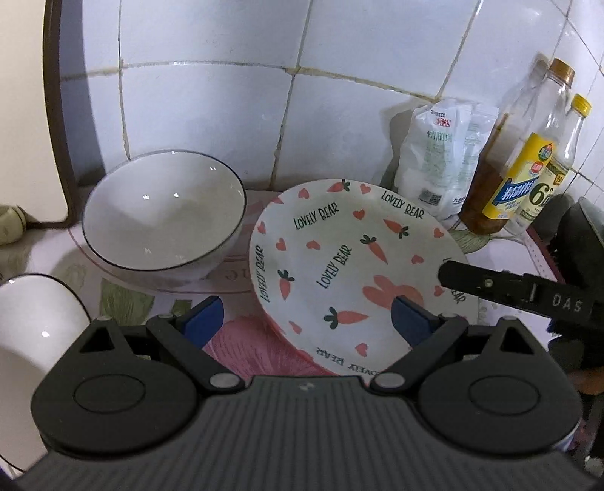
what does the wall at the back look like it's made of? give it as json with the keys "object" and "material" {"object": "wall", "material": "ceramic tile"}
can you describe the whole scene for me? it's a kitchen counter against a tiled wall, with a patterned plate in the middle and white bowls with dark rims on the left. a white plastic packet and a couple of bottles stand at the back right. a black gripper with blue pads reaches in from the bottom.
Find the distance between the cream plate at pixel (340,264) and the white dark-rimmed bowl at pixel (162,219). 166 mm
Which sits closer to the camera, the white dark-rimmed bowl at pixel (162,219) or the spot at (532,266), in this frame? The white dark-rimmed bowl at pixel (162,219)
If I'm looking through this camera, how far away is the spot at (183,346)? 74 mm
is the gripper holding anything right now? no, its jaws are open and it doesn't seem to be holding anything.
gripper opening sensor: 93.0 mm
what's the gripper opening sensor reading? 93.0 mm
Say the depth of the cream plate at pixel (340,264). 246 mm
